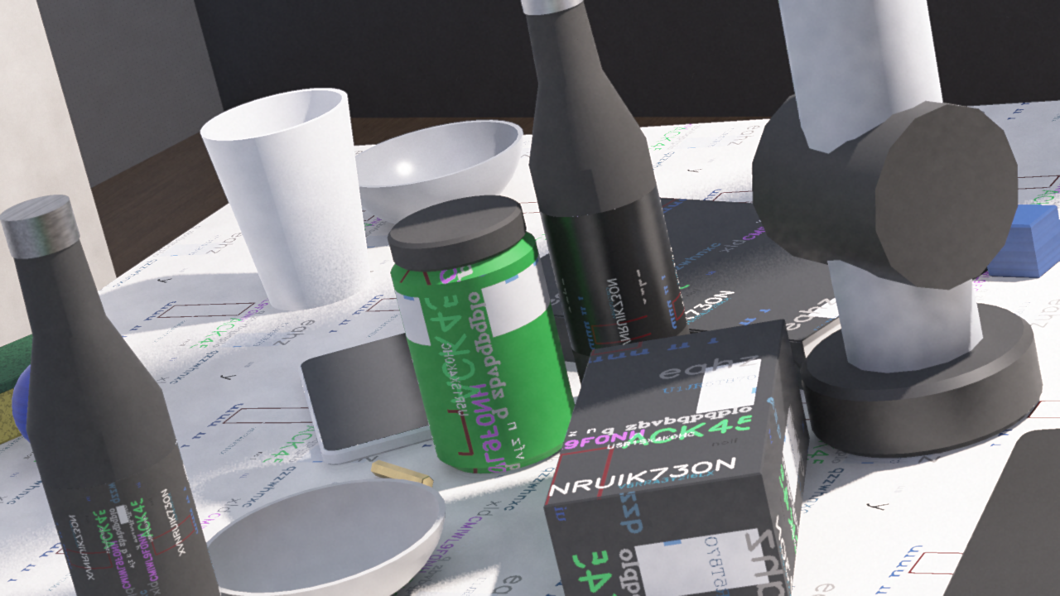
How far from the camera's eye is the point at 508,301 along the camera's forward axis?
4.650 ft

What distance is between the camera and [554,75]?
1417 millimetres

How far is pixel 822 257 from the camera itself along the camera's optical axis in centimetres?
136.9

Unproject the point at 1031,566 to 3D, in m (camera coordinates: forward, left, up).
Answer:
(1.194, -0.205, -0.110)

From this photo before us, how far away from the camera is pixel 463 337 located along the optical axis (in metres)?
1.42

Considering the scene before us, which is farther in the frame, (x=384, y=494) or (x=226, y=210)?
(x=226, y=210)

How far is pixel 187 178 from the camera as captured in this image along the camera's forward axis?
5.45 metres

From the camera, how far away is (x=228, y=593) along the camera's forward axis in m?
1.31

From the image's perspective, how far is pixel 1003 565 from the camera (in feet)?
3.94

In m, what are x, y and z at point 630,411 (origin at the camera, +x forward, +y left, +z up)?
(1.311, -0.045, -0.051)

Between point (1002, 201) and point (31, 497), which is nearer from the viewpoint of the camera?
point (1002, 201)

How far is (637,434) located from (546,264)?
0.37 m

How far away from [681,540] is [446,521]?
0.665 ft

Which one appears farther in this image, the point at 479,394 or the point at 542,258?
the point at 542,258

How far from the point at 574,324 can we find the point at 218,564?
0.22m

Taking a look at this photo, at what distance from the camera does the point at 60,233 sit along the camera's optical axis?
47.66 inches

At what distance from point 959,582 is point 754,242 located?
0.44 m
